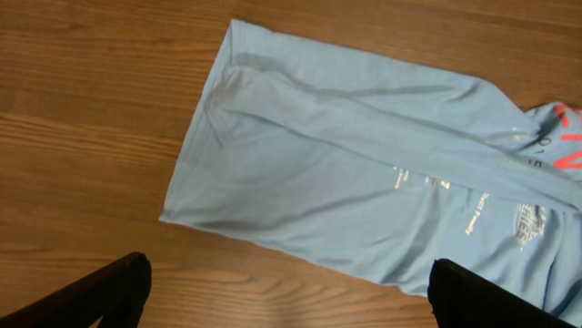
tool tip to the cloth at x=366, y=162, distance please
Around 30.3 centimetres to the cloth at x=366, y=162.
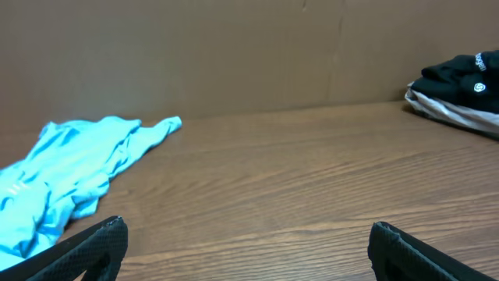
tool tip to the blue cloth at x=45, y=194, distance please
Around 32.4 centimetres to the blue cloth at x=45, y=194.
